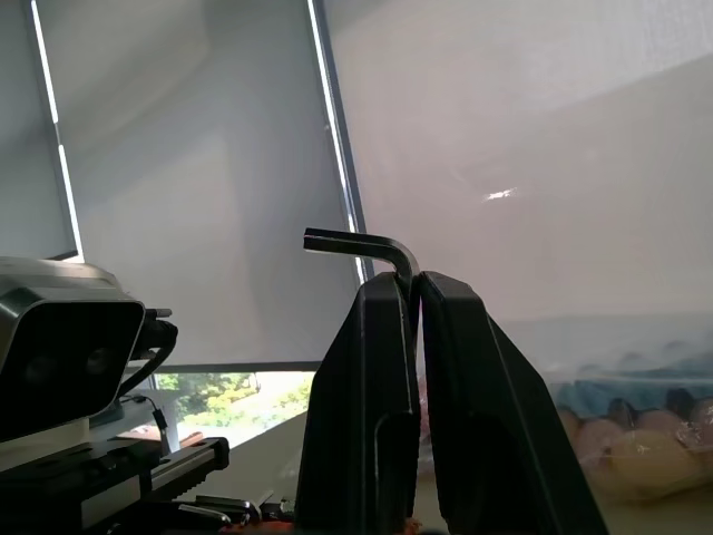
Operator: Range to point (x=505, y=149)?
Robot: About 28.5 inches.
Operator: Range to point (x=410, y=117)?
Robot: About 31.9 inches.
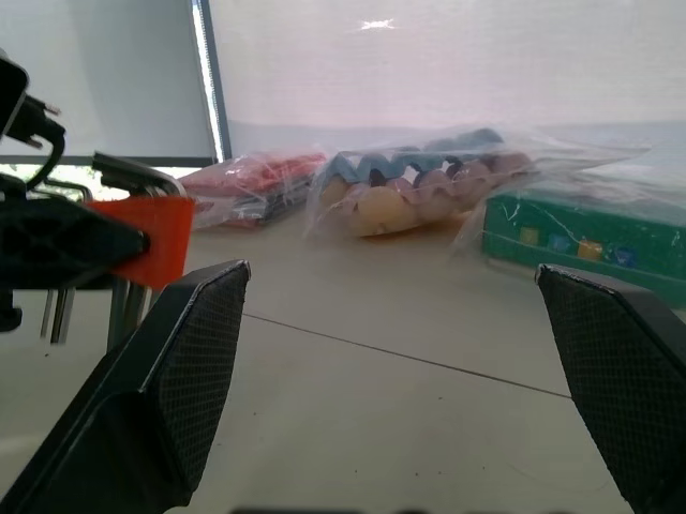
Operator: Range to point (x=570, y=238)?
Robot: About 15.2 inches.
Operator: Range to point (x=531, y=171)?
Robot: About 17.4 inches.
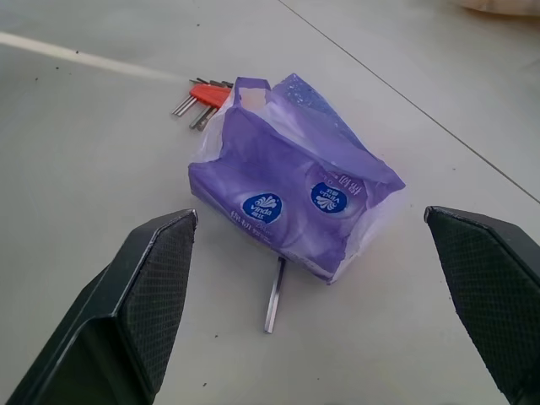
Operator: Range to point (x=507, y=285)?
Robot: About 2.6 inches.
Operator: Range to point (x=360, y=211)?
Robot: About 7.9 inches.
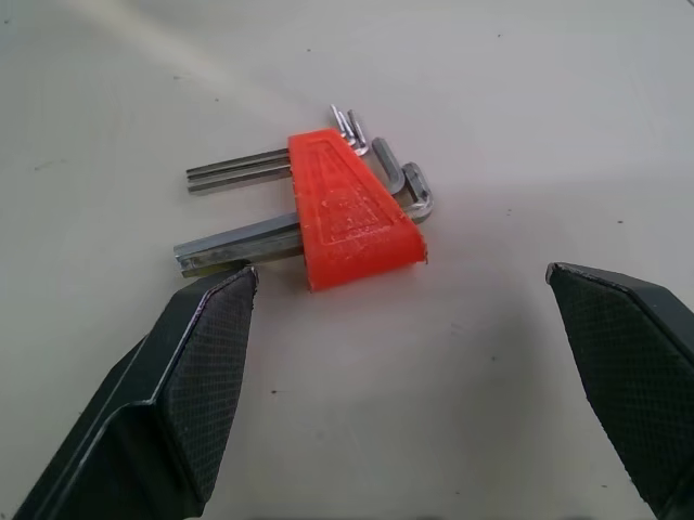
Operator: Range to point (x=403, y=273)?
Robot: About 4.3 inches.
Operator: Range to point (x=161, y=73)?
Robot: About 5.7 inches.
